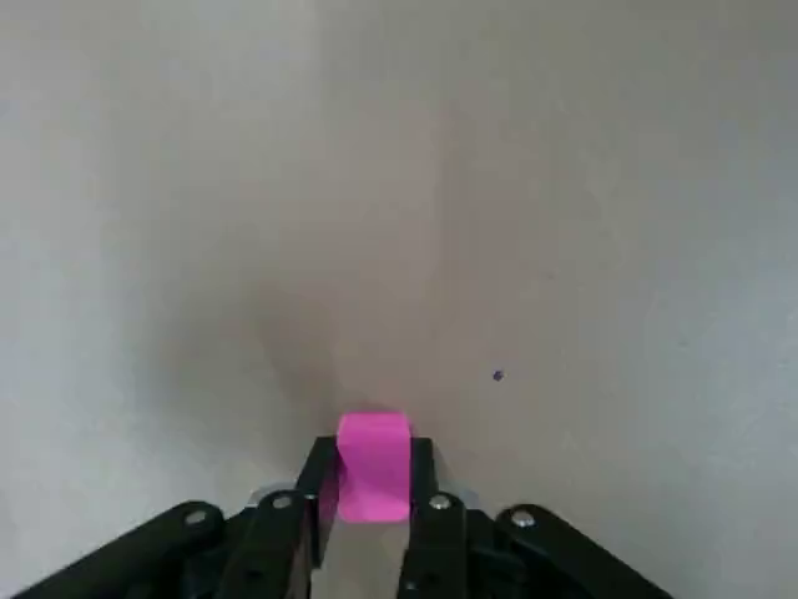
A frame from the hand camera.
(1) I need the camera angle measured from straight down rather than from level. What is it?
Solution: about 10°
